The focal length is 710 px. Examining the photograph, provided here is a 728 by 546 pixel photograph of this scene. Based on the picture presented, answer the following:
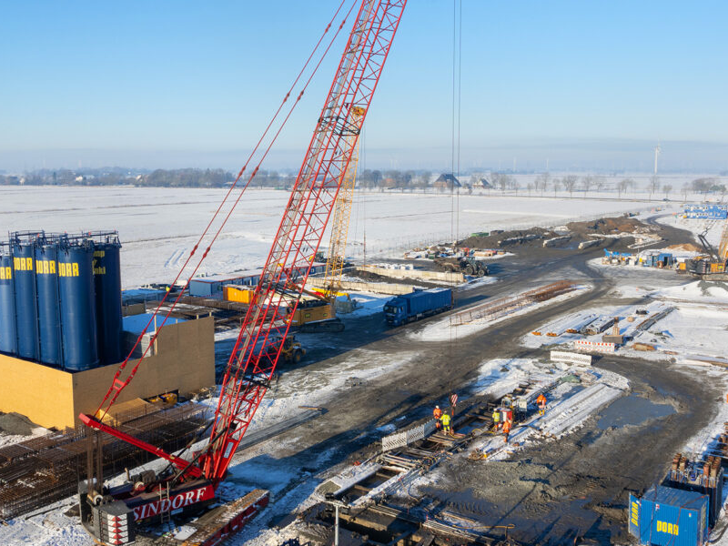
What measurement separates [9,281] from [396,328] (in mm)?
23551

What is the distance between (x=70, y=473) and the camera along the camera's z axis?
72.7 ft

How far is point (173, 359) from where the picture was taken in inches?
1186

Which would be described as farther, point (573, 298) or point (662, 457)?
point (573, 298)

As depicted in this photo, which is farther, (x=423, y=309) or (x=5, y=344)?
(x=423, y=309)

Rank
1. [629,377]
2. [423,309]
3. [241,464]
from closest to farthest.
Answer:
[241,464]
[629,377]
[423,309]

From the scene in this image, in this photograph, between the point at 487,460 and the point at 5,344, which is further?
the point at 5,344

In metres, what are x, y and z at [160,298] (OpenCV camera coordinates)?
(-13.62, 1.67, 46.96)

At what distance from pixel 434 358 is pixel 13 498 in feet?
73.0

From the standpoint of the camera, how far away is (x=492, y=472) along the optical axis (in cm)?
2315

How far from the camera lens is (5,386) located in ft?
92.4

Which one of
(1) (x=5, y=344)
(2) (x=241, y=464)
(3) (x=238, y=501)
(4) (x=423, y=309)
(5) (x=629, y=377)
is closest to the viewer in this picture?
(3) (x=238, y=501)

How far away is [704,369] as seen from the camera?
118ft

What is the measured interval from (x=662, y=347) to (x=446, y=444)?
2065 centimetres

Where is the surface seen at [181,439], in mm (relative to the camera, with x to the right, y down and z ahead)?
(-6436, 5888, 24754)

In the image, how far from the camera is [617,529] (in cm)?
1942

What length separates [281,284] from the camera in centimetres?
4457

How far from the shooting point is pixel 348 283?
60173 millimetres

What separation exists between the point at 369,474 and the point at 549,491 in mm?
5596

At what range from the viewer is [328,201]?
77.7 m

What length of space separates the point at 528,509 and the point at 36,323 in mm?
20300

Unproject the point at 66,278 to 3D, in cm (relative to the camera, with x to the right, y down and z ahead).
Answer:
(-1175, 23, 2768)

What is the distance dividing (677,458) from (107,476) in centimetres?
1838
